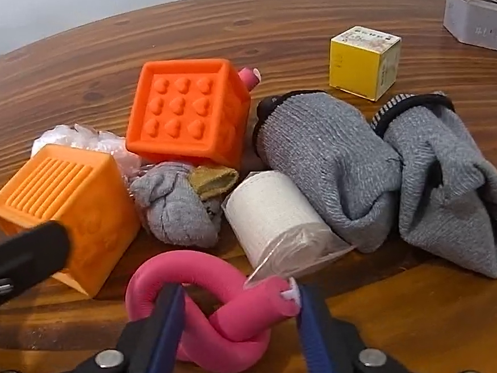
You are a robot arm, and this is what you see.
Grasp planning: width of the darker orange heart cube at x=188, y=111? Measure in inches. About 2.5 inches.
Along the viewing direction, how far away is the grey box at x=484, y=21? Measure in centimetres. About 32.0 centimetres.
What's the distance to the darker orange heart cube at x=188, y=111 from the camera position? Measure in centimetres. About 17.6 centimetres.
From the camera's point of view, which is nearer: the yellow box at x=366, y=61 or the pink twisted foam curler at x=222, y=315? The pink twisted foam curler.
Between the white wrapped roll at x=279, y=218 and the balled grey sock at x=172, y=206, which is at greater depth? The balled grey sock.
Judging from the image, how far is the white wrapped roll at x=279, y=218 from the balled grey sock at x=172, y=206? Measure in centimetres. About 5.3 centimetres.
